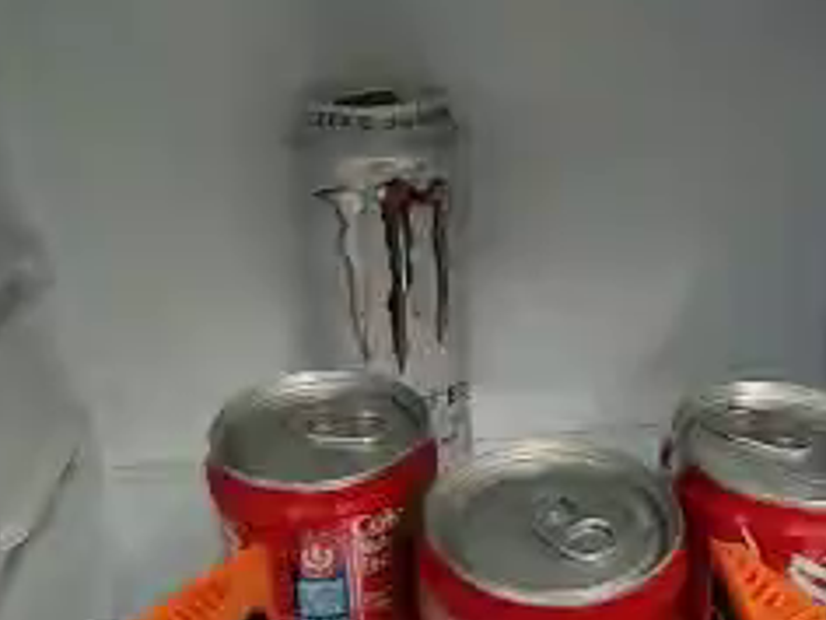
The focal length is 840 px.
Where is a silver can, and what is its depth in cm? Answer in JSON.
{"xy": [383, 169], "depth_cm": 28.7}
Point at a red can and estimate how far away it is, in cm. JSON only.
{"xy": [554, 565], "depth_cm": 16.5}
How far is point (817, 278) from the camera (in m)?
0.405
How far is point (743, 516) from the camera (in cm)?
18.2
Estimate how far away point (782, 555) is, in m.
0.182
